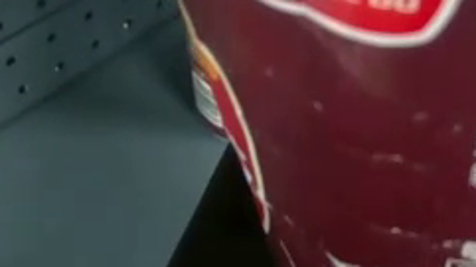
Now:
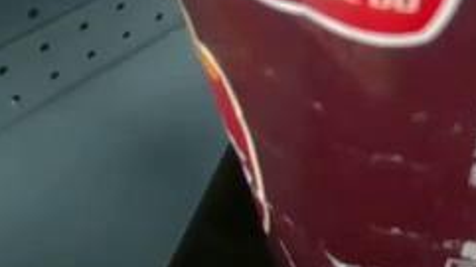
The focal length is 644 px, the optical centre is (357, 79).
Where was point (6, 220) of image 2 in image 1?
out of view
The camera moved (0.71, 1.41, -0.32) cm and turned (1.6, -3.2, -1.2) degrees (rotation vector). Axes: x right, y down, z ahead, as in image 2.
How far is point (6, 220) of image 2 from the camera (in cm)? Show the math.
Match in image 1: out of view, so can't triangulate
Estimated depth ~ 32.0 cm
